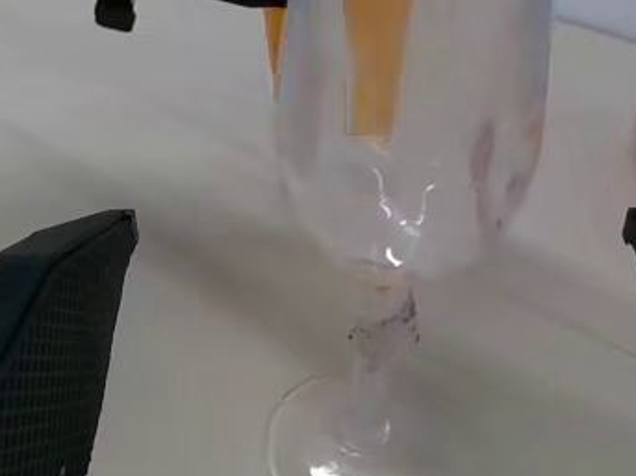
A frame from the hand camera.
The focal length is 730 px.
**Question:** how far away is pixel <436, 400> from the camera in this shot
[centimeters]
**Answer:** 28.5 centimeters

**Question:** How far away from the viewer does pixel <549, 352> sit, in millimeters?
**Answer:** 310 millimeters

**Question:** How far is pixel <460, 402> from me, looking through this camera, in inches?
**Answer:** 11.2 inches

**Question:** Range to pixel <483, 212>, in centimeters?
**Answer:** 18.3 centimeters

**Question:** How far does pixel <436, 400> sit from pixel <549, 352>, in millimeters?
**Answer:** 59 millimeters

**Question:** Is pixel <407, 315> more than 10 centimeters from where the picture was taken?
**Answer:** yes

